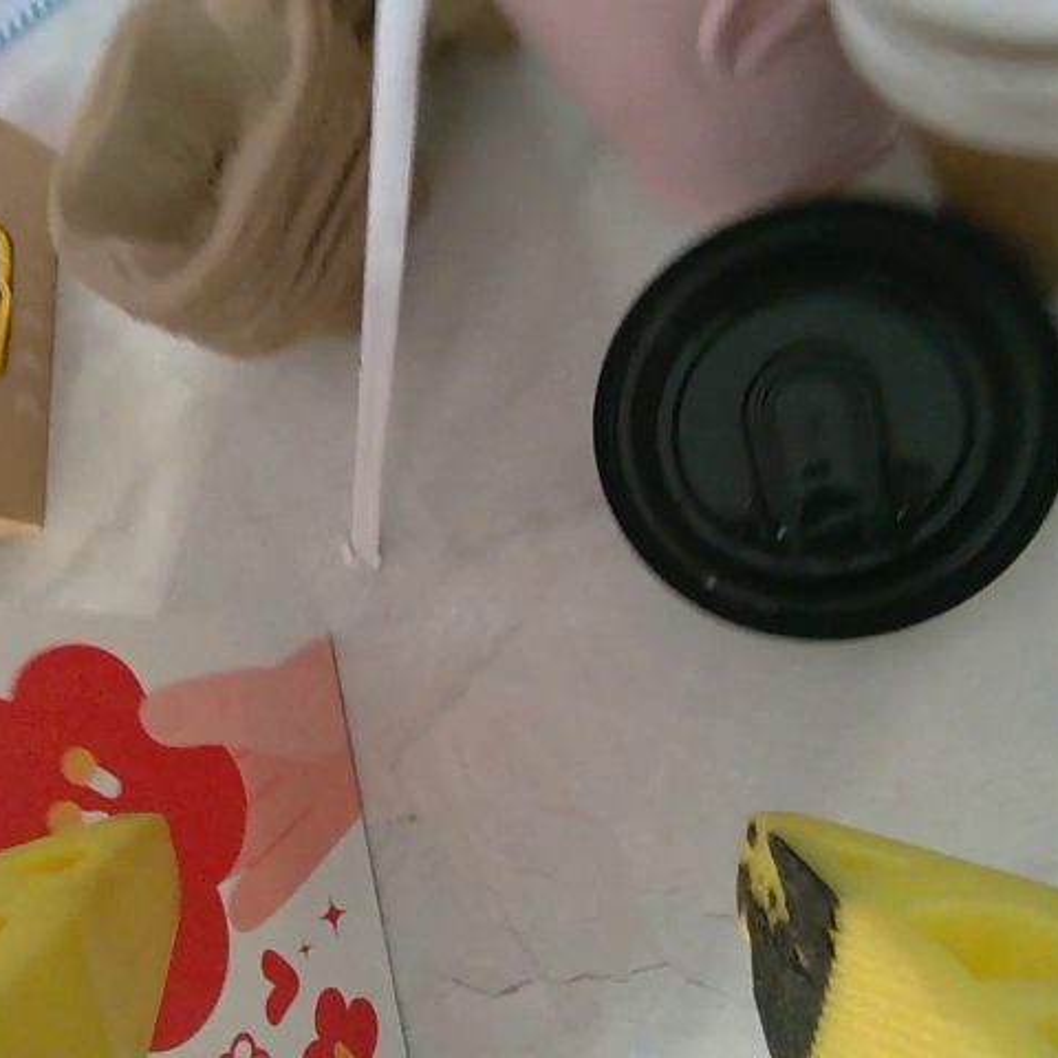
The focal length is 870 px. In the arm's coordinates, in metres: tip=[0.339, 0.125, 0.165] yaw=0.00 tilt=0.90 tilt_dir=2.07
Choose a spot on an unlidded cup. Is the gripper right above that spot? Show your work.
Unlidded cup: pixel (1048, 186)
Going straight down, the gripper lands at: (759, 818)
Offset right in the picture ≈ 0.073 m
Offset up in the picture ≈ 0.097 m
Picture right, in the arm's axes = (cos(yaw), sin(yaw)) = (cos(0.00), sin(0.00)) = (1.000, 0.000)
Picture up, in the arm's axes = (-sin(yaw), cos(yaw)) = (0.000, 1.000)
Move = offset right × picture right + offset up × picture up = 0.073 × (1.000, 0.000) + 0.097 × (0.000, 1.000) = (0.073, 0.097) m
New position = tip + move = (0.339, 0.125) + (0.073, 0.097) = (0.412, 0.222) m
Distance to move = √(0.073² + 0.097²) = 0.121 m
Lined up (within 0.02 m)? 0.121 ≥ 0.02, so no
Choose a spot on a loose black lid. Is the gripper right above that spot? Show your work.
Loose black lid: pixel (832, 417)
Going straight down, the gripper lands at: (759, 818)
Offset right in the picture ≈ 0.033 m
Offset up in the picture ≈ 0.084 m
Picture right, in the arm's axes = (cos(yaw), sin(yaw)) = (cos(0.00), sin(0.00)) = (1.000, 0.000)
Picture up, in the arm's axes = (-sin(yaw), cos(yaw)) = (0.000, 1.000)
Move = offset right × picture right + offset up × picture up = 0.033 × (1.000, 0.000) + 0.084 × (0.000, 1.000) = (0.033, 0.084) m
New position = tip + move = (0.339, 0.125) + (0.033, 0.084) = (0.372, 0.209) m
Distance to move = √(0.033² + 0.084²) = 0.090 m
Lined up (within 0.02 m)? 0.090 ≥ 0.02, so no
